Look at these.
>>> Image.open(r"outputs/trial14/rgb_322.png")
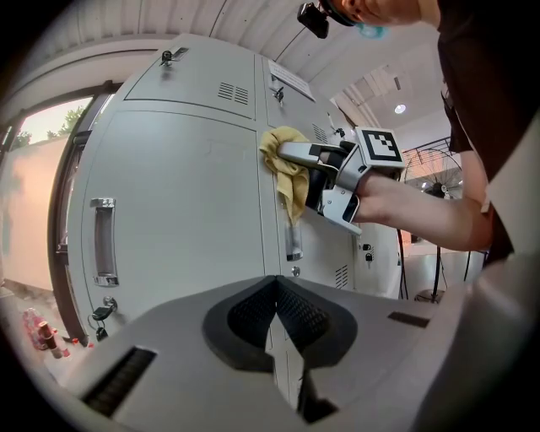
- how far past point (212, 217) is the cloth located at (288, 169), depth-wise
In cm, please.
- 4.3 centimetres
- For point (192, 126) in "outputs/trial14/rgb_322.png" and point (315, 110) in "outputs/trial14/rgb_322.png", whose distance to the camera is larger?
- point (315, 110) in "outputs/trial14/rgb_322.png"
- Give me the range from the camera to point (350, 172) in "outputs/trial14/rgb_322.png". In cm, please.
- 14.0 centimetres
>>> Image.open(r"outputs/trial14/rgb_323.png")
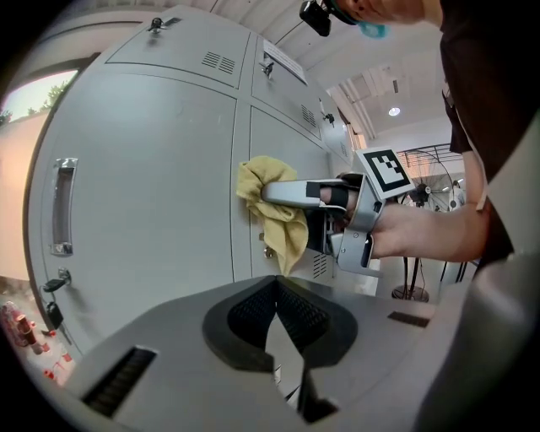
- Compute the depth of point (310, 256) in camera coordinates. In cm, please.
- 29.3 centimetres
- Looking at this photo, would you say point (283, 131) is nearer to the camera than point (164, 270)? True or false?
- false
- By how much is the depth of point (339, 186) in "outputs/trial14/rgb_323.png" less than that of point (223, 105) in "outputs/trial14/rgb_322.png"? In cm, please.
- 5.7 centimetres
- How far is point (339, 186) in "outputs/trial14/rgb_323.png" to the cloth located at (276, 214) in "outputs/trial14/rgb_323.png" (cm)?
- 8.7 centimetres
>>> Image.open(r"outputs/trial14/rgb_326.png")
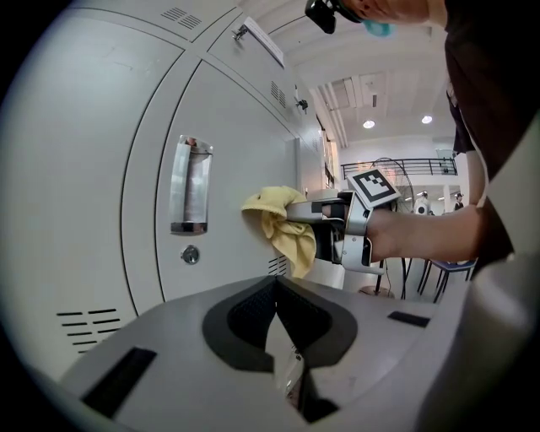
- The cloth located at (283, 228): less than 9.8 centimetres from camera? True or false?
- false
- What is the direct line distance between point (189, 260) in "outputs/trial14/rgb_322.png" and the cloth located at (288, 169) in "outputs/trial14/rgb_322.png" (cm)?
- 20.0 centimetres
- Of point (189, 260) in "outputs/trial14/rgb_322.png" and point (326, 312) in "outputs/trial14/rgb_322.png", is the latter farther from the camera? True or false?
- false
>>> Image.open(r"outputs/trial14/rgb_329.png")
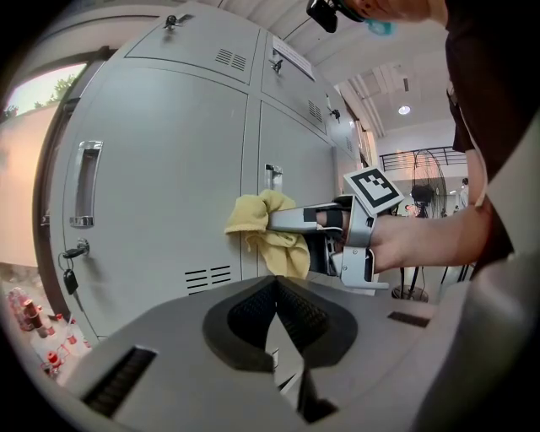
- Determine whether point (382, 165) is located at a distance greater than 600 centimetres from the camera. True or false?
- false
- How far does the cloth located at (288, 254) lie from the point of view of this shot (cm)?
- 19.2 centimetres
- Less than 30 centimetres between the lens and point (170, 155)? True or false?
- true
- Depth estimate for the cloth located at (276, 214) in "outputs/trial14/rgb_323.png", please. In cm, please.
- 17.0 centimetres
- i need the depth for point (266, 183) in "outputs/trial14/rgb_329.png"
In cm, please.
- 22.8 centimetres
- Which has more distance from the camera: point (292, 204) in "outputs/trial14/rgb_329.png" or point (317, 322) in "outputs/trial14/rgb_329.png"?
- point (292, 204) in "outputs/trial14/rgb_329.png"
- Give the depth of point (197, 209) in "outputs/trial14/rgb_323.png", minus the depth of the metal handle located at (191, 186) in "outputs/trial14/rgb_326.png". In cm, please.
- 2.0 centimetres
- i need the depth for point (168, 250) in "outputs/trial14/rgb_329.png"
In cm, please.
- 13.3 centimetres
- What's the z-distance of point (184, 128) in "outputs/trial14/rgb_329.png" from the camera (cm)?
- 13.8 centimetres
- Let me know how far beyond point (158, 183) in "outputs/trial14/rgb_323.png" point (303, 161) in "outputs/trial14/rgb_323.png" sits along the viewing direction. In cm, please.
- 18.1 centimetres
